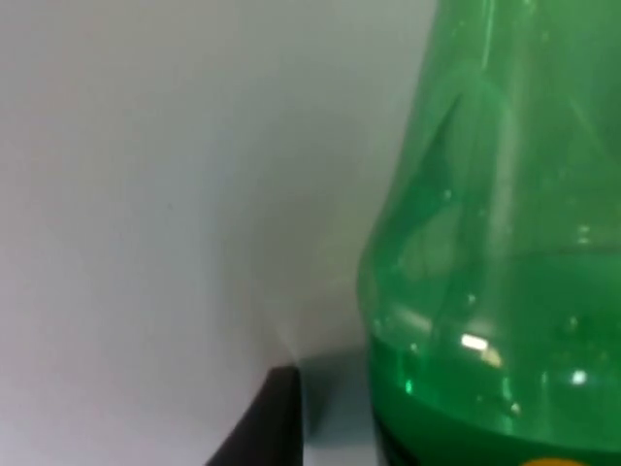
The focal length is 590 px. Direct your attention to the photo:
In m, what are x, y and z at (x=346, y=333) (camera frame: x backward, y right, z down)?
(-0.113, 0.006, 0.017)

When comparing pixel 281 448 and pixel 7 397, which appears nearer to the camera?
pixel 281 448

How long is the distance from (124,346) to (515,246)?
0.235 ft

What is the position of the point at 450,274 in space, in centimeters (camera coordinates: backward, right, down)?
(-10.8, 2.5, 0.6)

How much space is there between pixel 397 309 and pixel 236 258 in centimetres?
3.1

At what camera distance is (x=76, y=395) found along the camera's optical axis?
0.11 metres

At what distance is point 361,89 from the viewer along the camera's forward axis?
10.1 centimetres

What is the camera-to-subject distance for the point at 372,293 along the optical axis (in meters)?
0.11

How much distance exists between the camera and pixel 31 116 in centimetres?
9.4

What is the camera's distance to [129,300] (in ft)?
0.34

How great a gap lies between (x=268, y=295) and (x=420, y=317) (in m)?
0.03

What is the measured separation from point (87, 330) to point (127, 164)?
30mm

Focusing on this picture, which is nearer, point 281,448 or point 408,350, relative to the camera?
point 281,448

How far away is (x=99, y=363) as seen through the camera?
10.7 cm

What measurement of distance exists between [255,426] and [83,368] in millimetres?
37

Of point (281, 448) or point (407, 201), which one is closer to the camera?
point (281, 448)

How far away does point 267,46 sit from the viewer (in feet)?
0.32

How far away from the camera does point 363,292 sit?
0.11 m

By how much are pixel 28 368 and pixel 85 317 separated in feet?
0.04

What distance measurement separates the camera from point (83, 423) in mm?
110

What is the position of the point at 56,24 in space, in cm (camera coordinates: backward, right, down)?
(-9.1, -3.9, -3.3)
